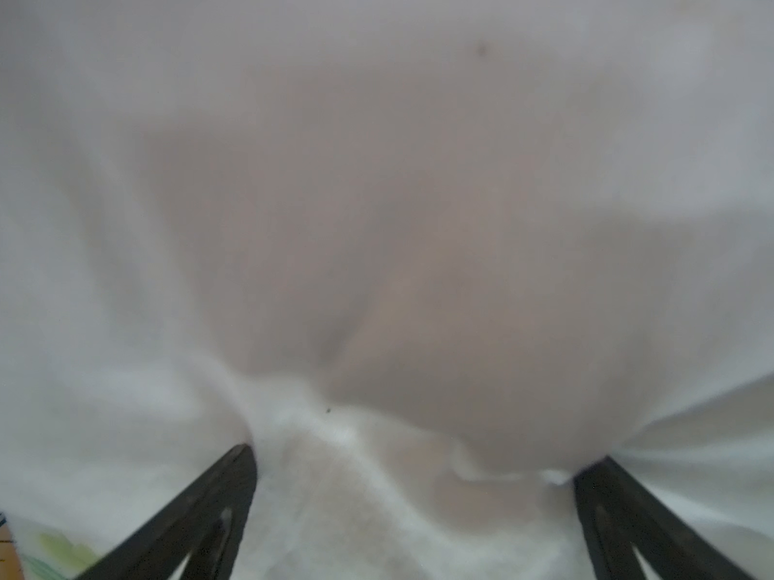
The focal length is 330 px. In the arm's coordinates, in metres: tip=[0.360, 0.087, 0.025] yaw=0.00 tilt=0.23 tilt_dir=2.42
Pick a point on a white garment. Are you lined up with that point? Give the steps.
White garment: pixel (208, 274)
Where the gripper would land: (419, 431)
Error right in the picture ≈ -0.066 m
Error up in the picture ≈ 0.047 m
Picture right, in the arm's axes = (cos(yaw), sin(yaw)) = (cos(0.00), sin(0.00)) = (1.000, 0.000)
Picture up, in the arm's axes = (-sin(yaw), cos(yaw)) = (0.000, 1.000)
Move = error right × picture right + error up × picture up = -0.066 × (1.000, 0.000) + 0.047 × (0.000, 1.000) = (-0.066, 0.047) m
Target = tip + move = (0.360, 0.087) + (-0.066, 0.047) = (0.294, 0.134) m
Length of the move = √((-0.066)² + 0.047²) = 0.081 m
Lined up (within 0.02 m)? 0.081 ≥ 0.02, so no
